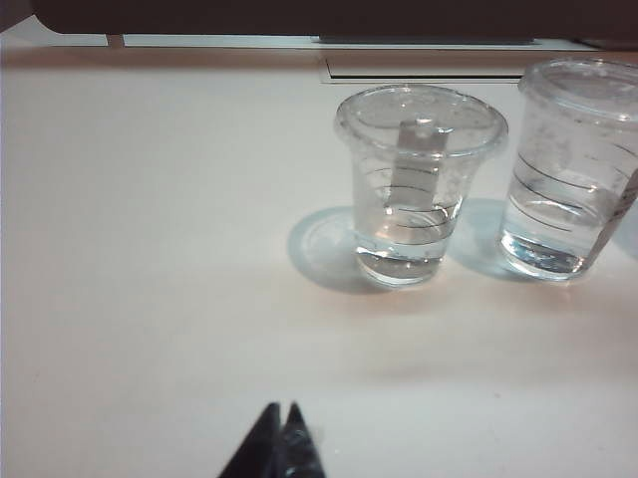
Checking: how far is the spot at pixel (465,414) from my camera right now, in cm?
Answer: 23.1 cm
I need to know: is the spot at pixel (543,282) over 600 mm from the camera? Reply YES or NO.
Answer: NO
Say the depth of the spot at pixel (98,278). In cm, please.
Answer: 30.1 cm
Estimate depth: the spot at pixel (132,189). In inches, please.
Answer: 15.2 in
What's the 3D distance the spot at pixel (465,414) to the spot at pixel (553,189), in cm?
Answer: 14.3 cm
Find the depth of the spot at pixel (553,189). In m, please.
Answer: 0.274 m
